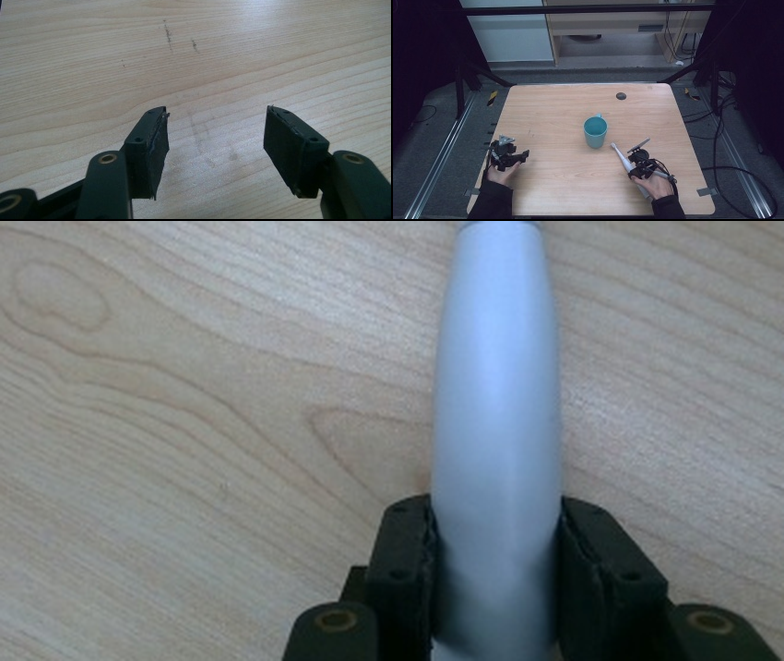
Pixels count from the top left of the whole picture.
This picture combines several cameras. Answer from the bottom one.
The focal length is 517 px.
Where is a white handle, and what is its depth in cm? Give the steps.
Location: (494, 458)
Edges: (431, 504), (559, 505)
Apparent size = sqrt((559 - 431)**2 + (505 - 504)**2) = 128 px
True size ~ 2.2 cm
Distance from the camera = focal length * true size / apparent size = 517 * 2.2 / 128 = 8.9 cm
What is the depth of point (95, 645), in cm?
12.1
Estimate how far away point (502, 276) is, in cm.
8.3
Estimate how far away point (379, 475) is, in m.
0.11
